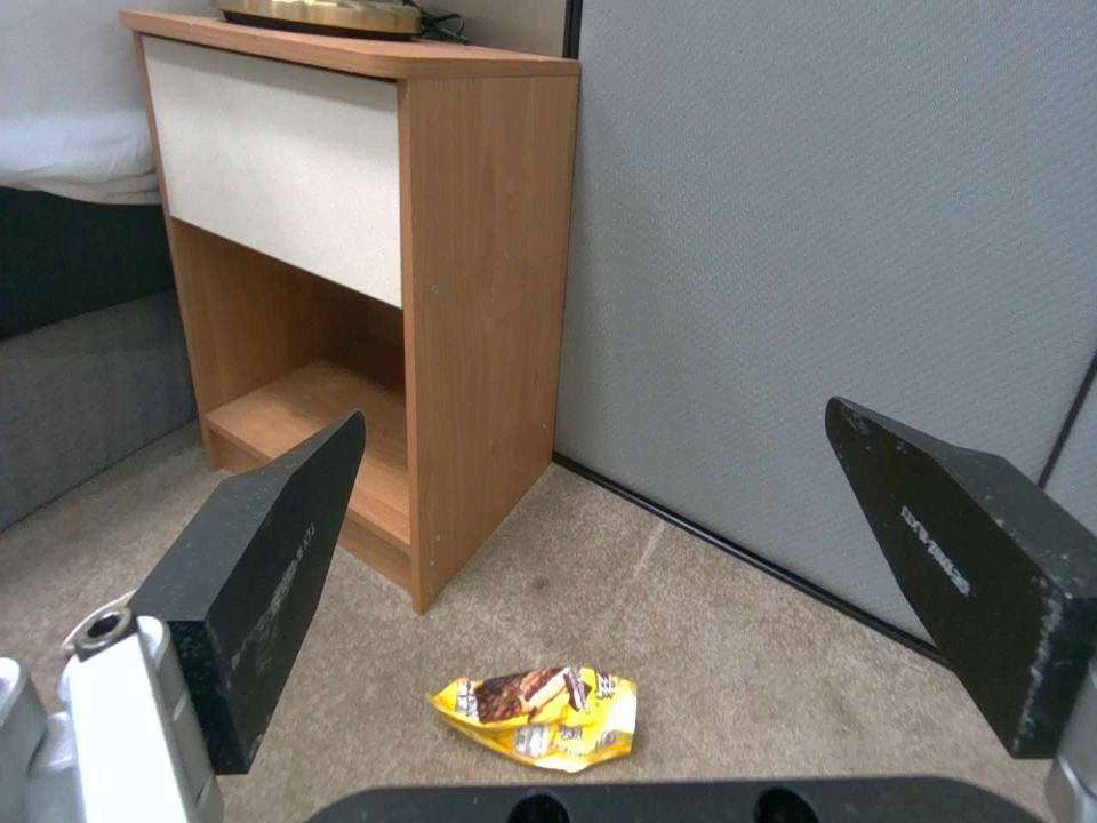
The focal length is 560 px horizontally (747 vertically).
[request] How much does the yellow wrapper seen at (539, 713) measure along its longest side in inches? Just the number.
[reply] 7.0
